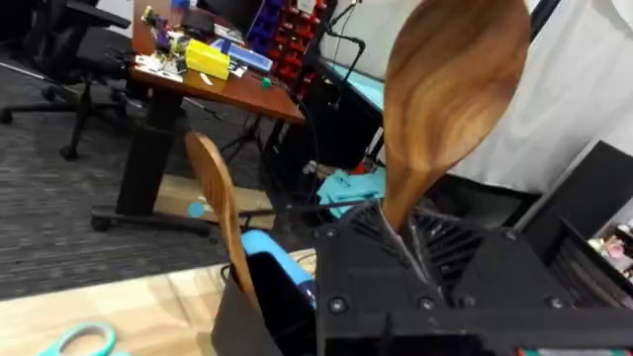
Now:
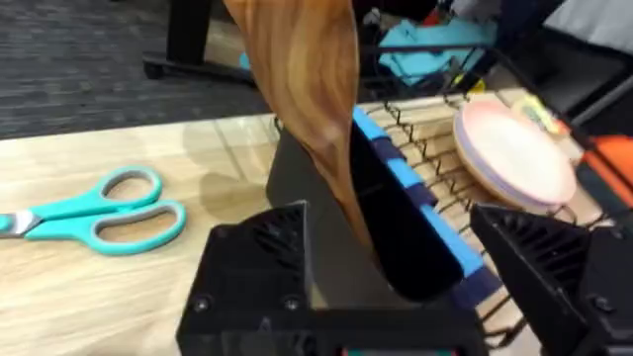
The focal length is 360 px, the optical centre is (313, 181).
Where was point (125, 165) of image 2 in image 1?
[81, 322]
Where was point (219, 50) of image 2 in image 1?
[169, 201]
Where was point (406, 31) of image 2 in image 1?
[340, 178]
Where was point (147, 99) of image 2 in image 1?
[90, 252]
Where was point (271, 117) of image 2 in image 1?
[219, 267]
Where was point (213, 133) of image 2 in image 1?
[164, 285]
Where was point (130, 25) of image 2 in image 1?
[82, 182]
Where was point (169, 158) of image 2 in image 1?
[122, 312]
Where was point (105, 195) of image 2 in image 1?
[61, 352]
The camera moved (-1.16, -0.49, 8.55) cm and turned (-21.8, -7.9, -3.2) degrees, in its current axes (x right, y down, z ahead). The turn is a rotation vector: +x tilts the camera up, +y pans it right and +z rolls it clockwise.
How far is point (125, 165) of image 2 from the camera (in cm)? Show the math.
Match in image 1: (81, 322)
Lens distortion: small
Corrected for the turn = (81, 322) rotated by (21.8, 7.9, 3.2) degrees = (155, 164)
Shift in x = 155 - 125 = 30 px
Pixels from centre = 155 - 313 = -158 px
Depth = (focal length * move right - pixels from centre * move ahead) / shift = (360 * (-1.16) - (-158) * 8.55) / 30 = (-417.6 - (-1350.9)) / 30 = 933.3 / 30 = 31.1 cm
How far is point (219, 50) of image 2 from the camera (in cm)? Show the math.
Match in image 1: (169, 201)
Lens distortion: small
Corrected for the turn = (169, 201) rotated by (21.8, 7.9, 3.2) degrees = (221, 55)
Shift in y = 55 - 50 = 5 px, too small to triangulate
Estimated depth ≈ 163.2 cm
